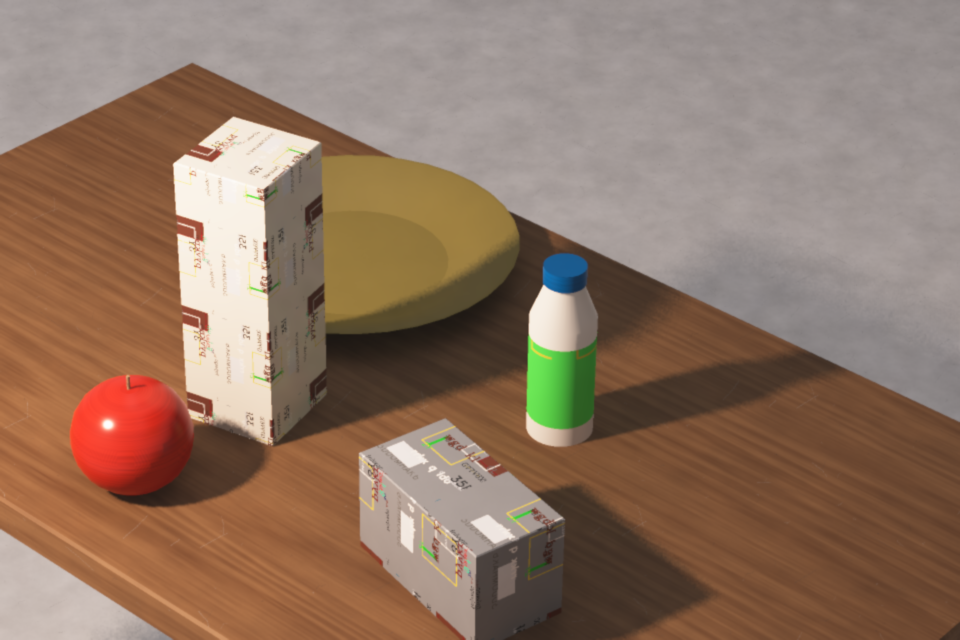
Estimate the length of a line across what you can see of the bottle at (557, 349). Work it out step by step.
Physical size: about 4.6 cm
Endpoints: (528, 348), (595, 351)
Size in pixels = sqrt((595 - 528)^2 + (351 - 348)^2) = 67 px
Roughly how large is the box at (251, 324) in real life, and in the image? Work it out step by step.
Physical size: about 22.3 cm
Endpoints: (247, 121), (254, 439)
Size in pixels = sqrt((254 - 247)^2 + (439 - 121)^2) = 318 px
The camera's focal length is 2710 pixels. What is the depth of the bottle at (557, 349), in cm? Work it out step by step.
Distance = focal length * physical size / size in pixels = 2710 * 4.6 / 67 = 186.1 cm
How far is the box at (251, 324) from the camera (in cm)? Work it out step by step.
Distance = focal length * physical size / size in pixels = 2710 * 22.3 / 318 = 190.0 cm
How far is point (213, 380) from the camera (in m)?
1.874
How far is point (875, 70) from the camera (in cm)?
410.1
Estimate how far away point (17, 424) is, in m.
1.896
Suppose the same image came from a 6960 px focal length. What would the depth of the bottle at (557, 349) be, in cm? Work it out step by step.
Distance = focal length * physical size / size in pixels = 6960 * 4.6 / 67 = 477.9 cm
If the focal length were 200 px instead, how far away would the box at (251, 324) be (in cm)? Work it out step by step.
Distance = focal length * physical size / size in pixels = 200 * 22.3 / 318 = 14.0 cm
